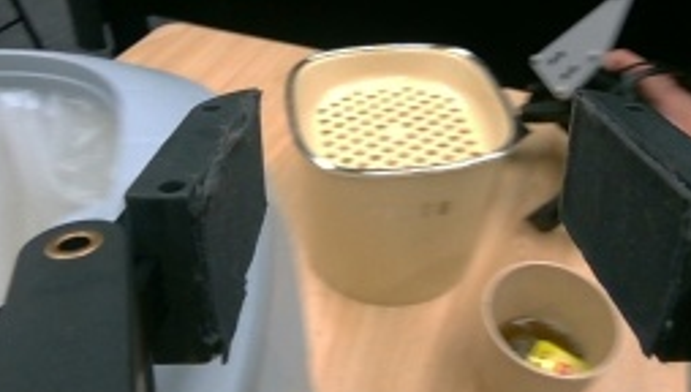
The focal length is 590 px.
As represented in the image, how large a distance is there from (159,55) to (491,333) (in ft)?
1.73

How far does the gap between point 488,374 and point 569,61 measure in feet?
0.76

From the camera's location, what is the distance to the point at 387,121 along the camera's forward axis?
40.6cm

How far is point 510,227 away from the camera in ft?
1.57

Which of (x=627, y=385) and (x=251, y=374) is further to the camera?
(x=627, y=385)

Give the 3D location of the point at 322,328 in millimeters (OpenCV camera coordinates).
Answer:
(-15, 89, 412)

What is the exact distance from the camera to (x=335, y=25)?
44.24 inches

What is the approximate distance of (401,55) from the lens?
1.436ft

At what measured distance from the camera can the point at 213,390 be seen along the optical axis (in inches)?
3.77

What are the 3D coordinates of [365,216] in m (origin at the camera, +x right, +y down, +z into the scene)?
(0.013, 0.012, 0.359)

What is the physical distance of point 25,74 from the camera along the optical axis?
0.20 metres

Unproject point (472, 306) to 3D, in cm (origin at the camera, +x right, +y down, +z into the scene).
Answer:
(9.0, 7.7, 42.1)

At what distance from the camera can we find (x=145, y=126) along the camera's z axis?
15.9 cm

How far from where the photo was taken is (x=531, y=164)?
53.9cm

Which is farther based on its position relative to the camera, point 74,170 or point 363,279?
point 363,279

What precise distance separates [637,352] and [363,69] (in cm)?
27.3

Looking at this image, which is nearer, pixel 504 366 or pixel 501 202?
pixel 504 366

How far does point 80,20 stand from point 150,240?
1.77 meters

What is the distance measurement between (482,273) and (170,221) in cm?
39.1

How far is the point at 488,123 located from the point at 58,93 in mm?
268

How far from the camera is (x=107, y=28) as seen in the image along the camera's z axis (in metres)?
1.64

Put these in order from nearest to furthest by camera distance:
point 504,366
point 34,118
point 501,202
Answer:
point 34,118 → point 504,366 → point 501,202

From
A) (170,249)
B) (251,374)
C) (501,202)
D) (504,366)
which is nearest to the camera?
(170,249)
